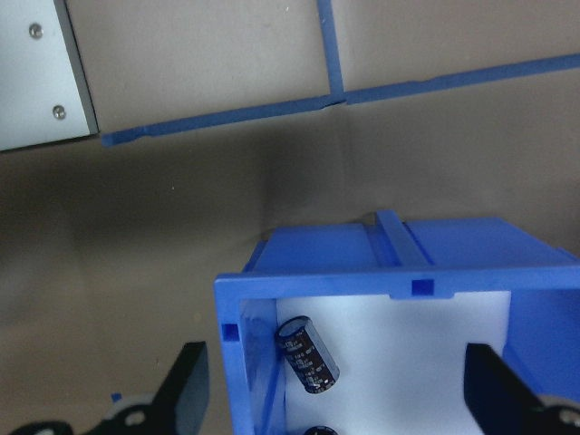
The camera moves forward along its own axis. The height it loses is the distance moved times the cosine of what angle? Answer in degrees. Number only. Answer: 14
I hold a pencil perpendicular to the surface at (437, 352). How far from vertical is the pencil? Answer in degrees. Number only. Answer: 1
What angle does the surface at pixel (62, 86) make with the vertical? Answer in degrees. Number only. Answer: 88
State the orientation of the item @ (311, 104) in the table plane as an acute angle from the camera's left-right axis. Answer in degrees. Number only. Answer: 10
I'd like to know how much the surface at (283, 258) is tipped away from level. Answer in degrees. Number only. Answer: 88
